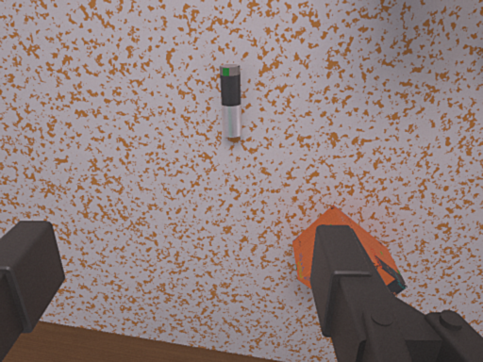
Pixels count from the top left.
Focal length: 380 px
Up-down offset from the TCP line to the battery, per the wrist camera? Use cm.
Up: 1.0 centimetres
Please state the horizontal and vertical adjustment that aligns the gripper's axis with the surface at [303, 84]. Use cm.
Right: 6.1 centimetres, then up: 1.8 centimetres
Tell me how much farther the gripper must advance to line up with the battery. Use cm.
16.1 centimetres
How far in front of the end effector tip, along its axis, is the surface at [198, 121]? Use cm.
17.6 centimetres
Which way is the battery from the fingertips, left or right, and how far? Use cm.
Right: 0.9 centimetres
